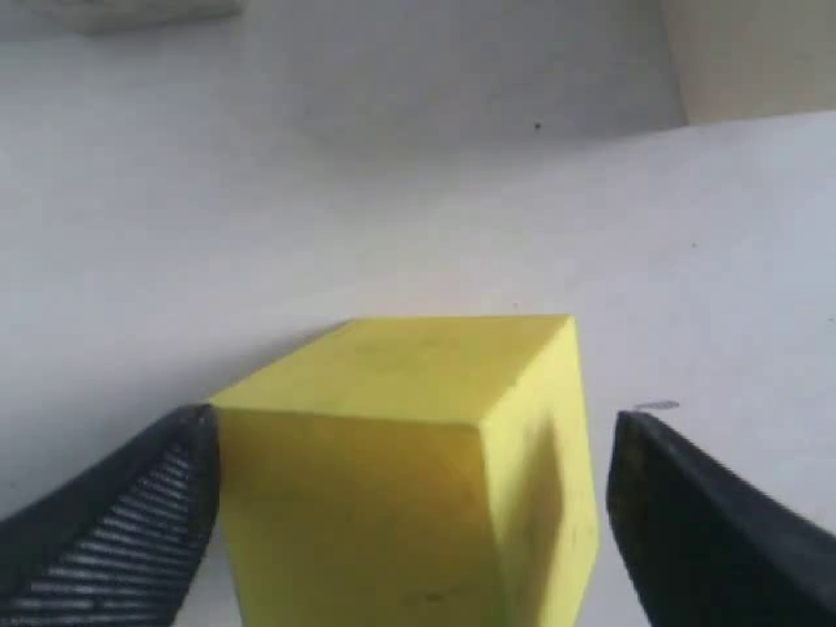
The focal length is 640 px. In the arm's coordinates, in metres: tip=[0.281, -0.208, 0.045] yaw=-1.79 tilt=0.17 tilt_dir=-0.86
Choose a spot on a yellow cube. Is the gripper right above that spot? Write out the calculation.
Yellow cube: at (408, 489)
Going straight down, the gripper lands at: (424, 455)
Offset right in the image ≈ -0.005 m
Offset up in the image ≈ 0.005 m (measured in the arm's xy plane; from this camera angle, the point appears below the landing spot)
Image right, in the arm's axes = (cos(yaw), sin(yaw)) = (cos(-1.79), sin(-1.79)) = (-0.217, -0.976)
Image up, in the arm's axes = (-sin(yaw), cos(yaw)) = (0.976, -0.217)
Move = offset right × image right + offset up × image up = -0.005 × (-0.217, -0.976) + 0.005 × (0.976, -0.217) = (0.006, 0.004) m
Target = tip + move = (0.281, -0.208) + (0.006, 0.004) = (0.287, -0.204) m
Distance to move = √(0.006² + 0.004²) = 0.007 m
Lined up (within 0.02 m)? 0.007 < 0.02, so yes
